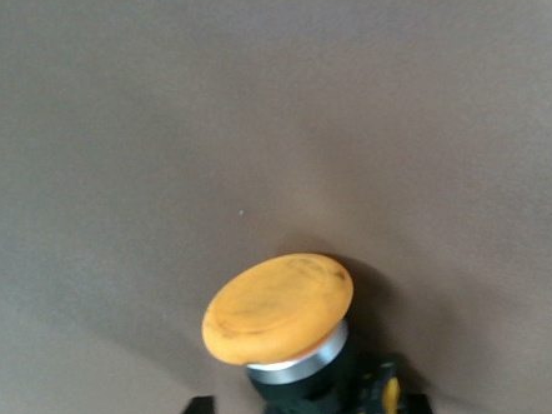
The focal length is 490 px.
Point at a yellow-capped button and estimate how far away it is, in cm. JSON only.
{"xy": [271, 315], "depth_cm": 11.6}
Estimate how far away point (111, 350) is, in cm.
17.0
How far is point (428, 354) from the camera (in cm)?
14.3
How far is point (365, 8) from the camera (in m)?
0.102
